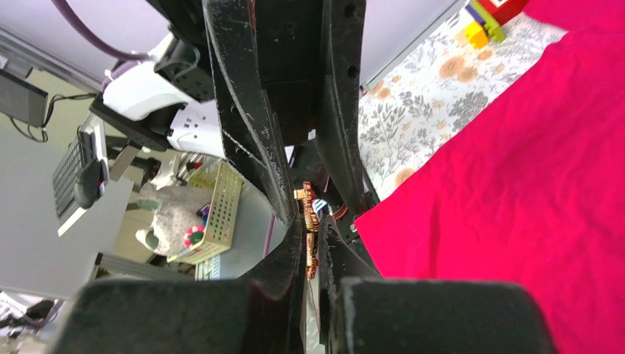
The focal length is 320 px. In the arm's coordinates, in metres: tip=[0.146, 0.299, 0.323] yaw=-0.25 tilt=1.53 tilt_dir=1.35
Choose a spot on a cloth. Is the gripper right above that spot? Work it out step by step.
Cloth: at (506, 210)
Spot straight below the gripper: (525, 327)
Error right in the picture ≈ 0.027 m, after correcting for the viewing angle (in raw pixels, the point is left of the landing spot)
Error up in the picture ≈ 0.130 m
Picture right, in the arm's axes = (cos(yaw), sin(yaw)) = (cos(-0.25), sin(-0.25)) = (0.969, -0.247)
Picture up, in the arm's axes = (-sin(yaw), cos(yaw)) = (0.247, 0.969)
Move = error right × picture right + error up × picture up = 0.027 × (0.969, -0.247) + 0.130 × (0.247, 0.969) = (0.058, 0.119) m
Target = tip + move = (0.146, 0.299) + (0.058, 0.119) = (0.204, 0.418) m
Distance to move = √(0.058² + 0.119²) = 0.132 m
Lined up (within 0.02 m)? 0.132 ≥ 0.02, so no
